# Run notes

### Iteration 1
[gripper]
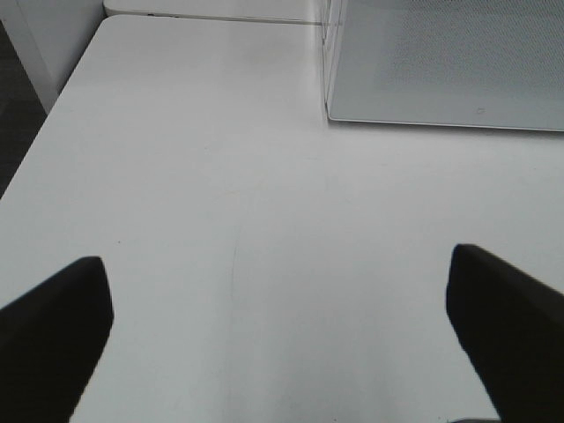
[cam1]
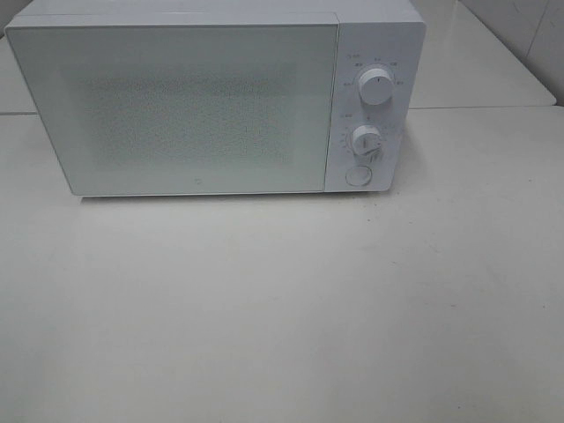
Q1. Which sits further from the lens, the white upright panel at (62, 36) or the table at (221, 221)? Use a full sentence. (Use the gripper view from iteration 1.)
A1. Of the table at (221, 221) and the white upright panel at (62, 36), the more distant from the viewpoint is the white upright panel.


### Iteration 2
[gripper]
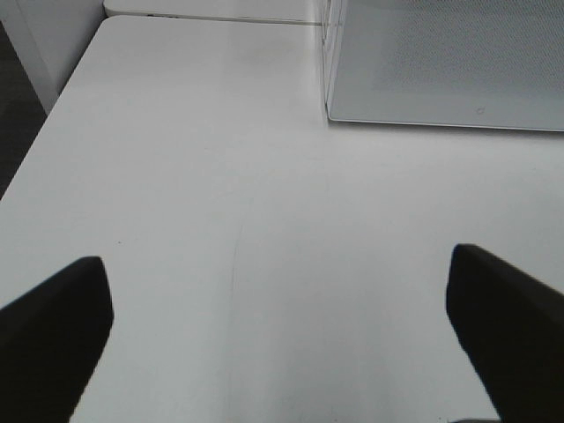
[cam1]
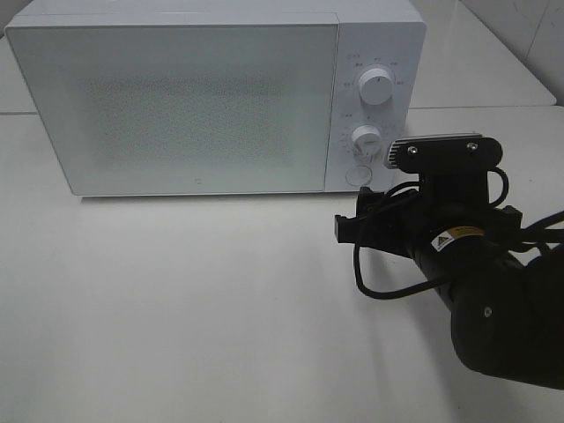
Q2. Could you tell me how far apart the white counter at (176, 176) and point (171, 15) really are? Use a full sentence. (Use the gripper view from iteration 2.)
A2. The white counter at (176, 176) and point (171, 15) are 359 mm apart.

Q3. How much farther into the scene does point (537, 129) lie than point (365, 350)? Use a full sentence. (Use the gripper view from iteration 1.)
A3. Relative to point (365, 350), point (537, 129) is further back by 171 mm.

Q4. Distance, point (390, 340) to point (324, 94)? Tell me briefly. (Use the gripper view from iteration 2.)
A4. Straight-line distance, point (390, 340) to point (324, 94): 329 mm.

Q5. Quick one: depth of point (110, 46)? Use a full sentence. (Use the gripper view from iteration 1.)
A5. The distance from the camera to point (110, 46) comes out to 655 mm.

